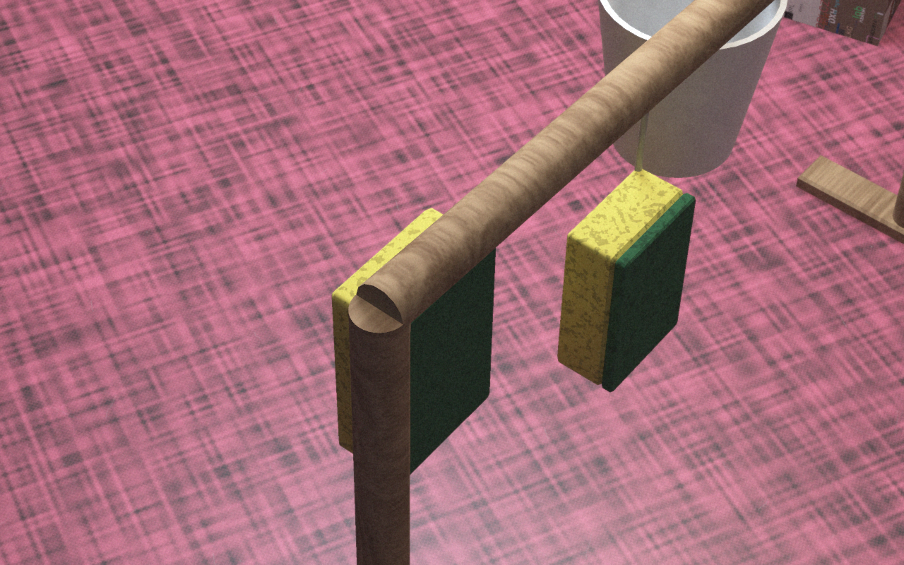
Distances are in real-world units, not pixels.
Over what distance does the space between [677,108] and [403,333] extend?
0.748 ft

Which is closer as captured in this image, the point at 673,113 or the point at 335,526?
the point at 673,113

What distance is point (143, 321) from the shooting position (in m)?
1.247

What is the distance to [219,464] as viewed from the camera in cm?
117.0

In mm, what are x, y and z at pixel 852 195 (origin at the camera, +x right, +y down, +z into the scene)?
(273, -60, 1320)

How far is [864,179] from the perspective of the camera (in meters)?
1.330

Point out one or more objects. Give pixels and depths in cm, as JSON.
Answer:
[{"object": "sponge", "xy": [624, 278], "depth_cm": 84.7}]

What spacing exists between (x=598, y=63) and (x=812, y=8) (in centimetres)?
16.9

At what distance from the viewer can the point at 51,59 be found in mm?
1418

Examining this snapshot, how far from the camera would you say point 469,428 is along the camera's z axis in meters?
1.192

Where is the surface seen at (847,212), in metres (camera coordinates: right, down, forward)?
(0.270, -0.048, 1.321)

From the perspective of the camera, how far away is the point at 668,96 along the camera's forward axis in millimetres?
901

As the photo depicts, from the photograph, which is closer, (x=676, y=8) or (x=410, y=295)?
(x=410, y=295)

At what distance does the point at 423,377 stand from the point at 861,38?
2.463 ft

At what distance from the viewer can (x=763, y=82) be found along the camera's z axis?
1.415 metres

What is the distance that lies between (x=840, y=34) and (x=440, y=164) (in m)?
0.333

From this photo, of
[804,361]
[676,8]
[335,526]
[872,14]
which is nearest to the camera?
[676,8]

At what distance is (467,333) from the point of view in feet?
2.683
